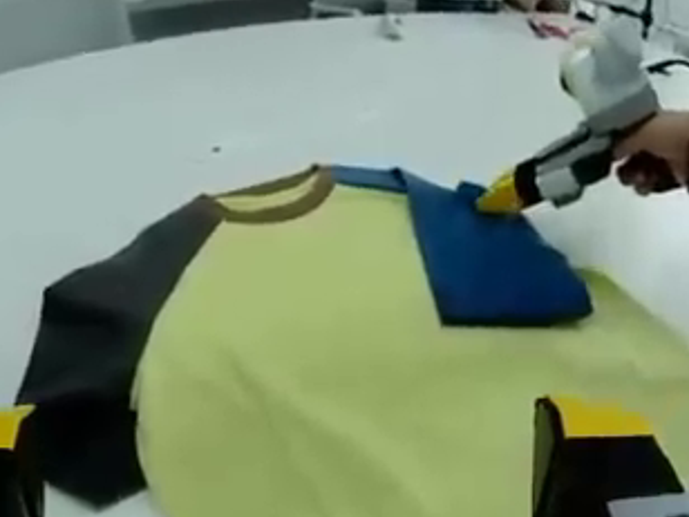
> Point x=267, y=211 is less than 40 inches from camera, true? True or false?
True
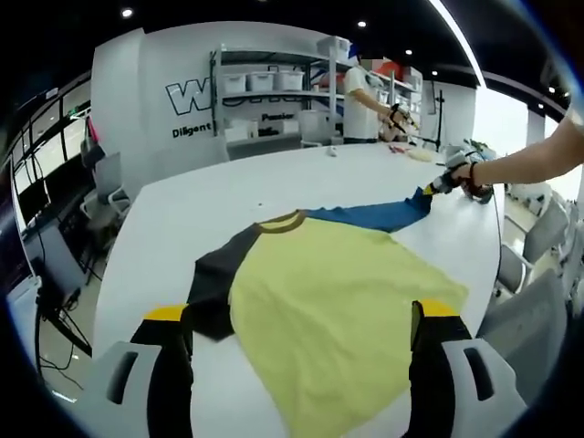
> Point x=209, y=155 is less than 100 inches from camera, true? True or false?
True
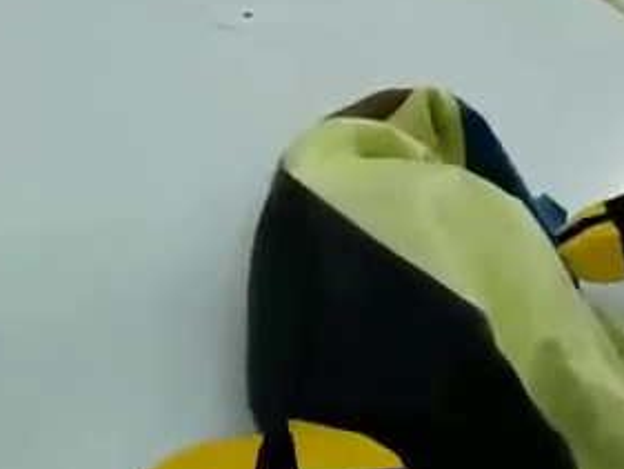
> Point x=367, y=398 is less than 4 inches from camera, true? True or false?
False
